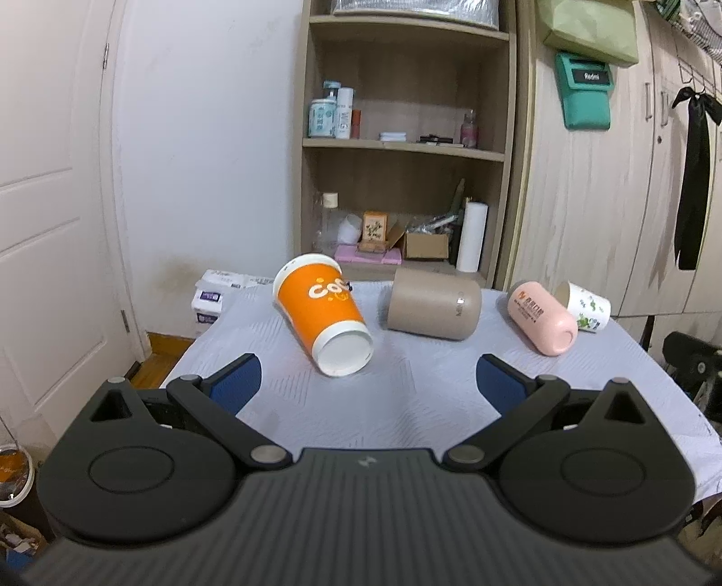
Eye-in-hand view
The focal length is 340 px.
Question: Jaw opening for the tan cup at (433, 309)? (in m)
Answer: about 0.074m

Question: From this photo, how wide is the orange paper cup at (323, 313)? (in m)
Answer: about 0.071m

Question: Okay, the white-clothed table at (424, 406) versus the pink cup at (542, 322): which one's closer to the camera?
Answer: the white-clothed table

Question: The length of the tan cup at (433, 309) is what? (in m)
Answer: about 0.104m

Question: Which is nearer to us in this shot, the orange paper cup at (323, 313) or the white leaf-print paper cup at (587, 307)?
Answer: the orange paper cup

